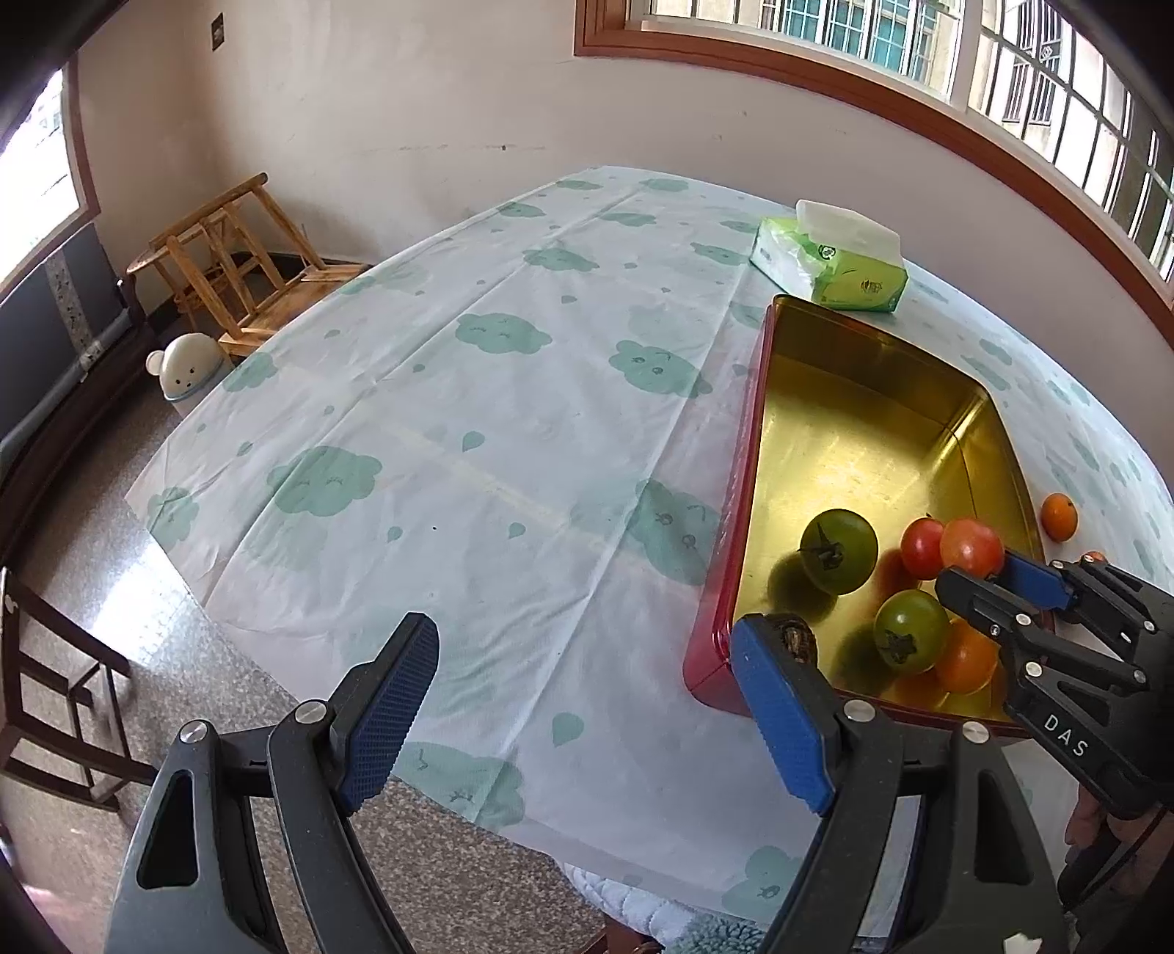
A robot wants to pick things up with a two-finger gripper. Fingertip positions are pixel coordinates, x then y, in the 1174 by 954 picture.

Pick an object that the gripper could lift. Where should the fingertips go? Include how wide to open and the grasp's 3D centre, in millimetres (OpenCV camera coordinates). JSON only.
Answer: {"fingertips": [[781, 522], [864, 613]], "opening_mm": 58, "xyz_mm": [108, 31, 181]}

